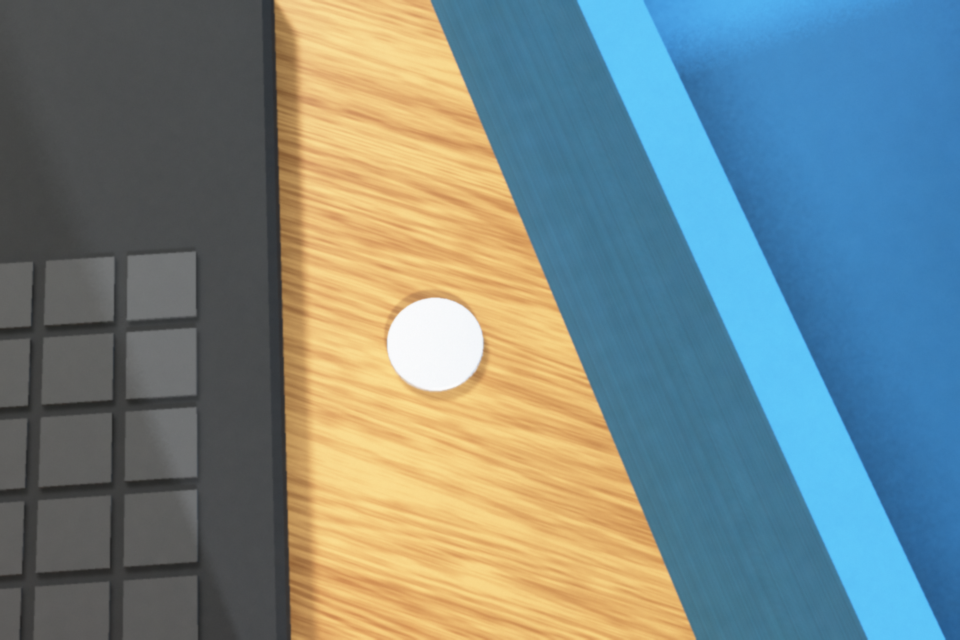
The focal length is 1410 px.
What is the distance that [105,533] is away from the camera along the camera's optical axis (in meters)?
0.31

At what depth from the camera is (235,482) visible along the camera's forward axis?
313 mm

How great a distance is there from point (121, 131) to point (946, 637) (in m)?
0.23

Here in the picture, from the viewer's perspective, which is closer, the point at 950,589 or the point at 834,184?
the point at 950,589

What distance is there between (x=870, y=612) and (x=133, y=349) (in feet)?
0.61

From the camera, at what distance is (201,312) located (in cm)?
32.7

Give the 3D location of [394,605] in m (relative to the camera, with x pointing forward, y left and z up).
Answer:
(0.317, 0.019, -0.064)

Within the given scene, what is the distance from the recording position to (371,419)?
331 mm

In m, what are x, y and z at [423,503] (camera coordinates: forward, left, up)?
(0.324, 0.013, -0.042)

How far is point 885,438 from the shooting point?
327mm

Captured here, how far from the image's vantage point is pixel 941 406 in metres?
0.33

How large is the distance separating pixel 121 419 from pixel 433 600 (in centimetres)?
8.1

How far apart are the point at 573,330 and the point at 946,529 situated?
0.315ft

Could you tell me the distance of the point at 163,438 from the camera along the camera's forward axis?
1.035 ft

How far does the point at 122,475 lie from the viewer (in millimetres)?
314

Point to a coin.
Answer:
(435,344)

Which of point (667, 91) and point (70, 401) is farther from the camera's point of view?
point (70, 401)

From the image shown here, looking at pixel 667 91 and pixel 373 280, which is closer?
pixel 667 91
